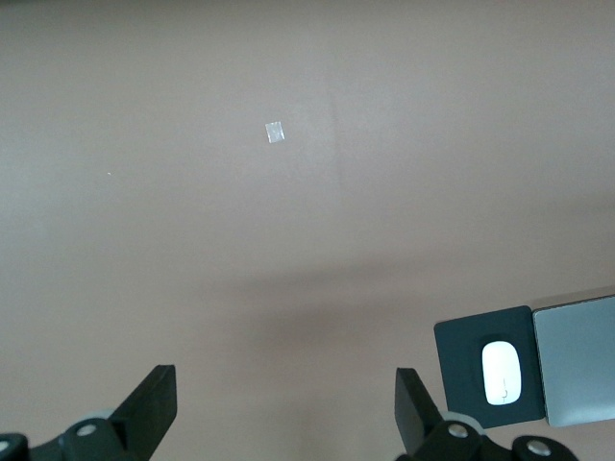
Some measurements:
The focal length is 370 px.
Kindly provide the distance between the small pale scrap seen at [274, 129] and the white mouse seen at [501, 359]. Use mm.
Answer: 532 mm
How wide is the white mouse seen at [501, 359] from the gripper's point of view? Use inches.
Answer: 2.4 in
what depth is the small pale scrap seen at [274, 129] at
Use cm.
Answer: 59.0 cm
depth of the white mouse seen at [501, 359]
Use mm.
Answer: 617 mm
